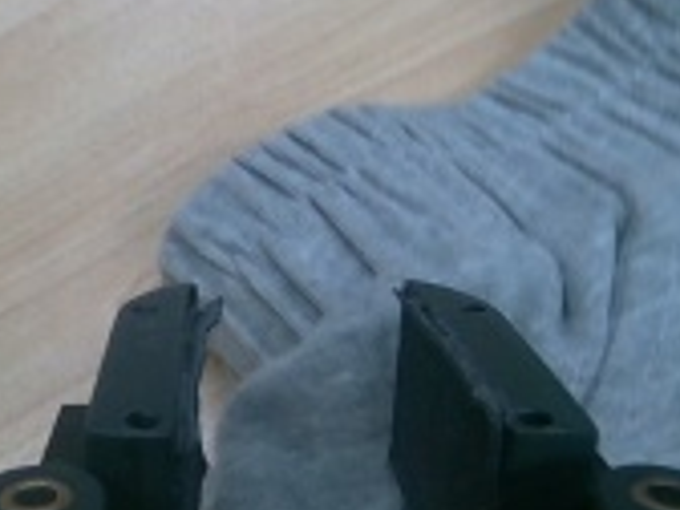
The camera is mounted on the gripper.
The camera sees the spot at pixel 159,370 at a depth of 8.5 cm.
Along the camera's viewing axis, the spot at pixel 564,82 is 19.0 cm out.
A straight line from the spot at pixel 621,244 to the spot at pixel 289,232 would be 6.2 cm long.
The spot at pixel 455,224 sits 16.3 cm from the camera.
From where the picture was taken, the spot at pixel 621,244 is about 17.1 cm away.
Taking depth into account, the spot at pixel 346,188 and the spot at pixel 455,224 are 2.1 cm apart.
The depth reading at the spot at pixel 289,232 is 15.6 cm.
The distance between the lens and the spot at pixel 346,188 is 16.5 cm.
